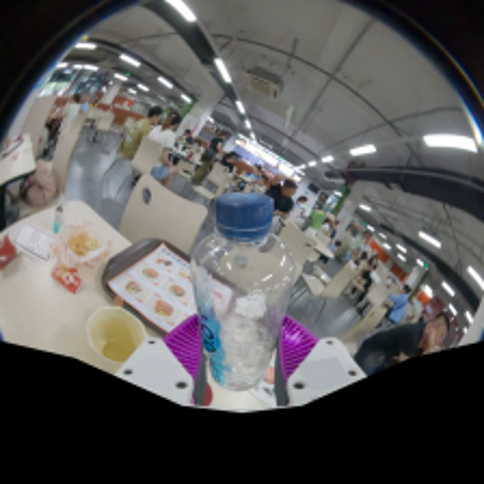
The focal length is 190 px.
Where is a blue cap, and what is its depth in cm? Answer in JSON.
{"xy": [245, 217], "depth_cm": 8.0}
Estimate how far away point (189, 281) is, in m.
0.499
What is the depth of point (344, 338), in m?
1.135
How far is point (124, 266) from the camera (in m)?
0.396
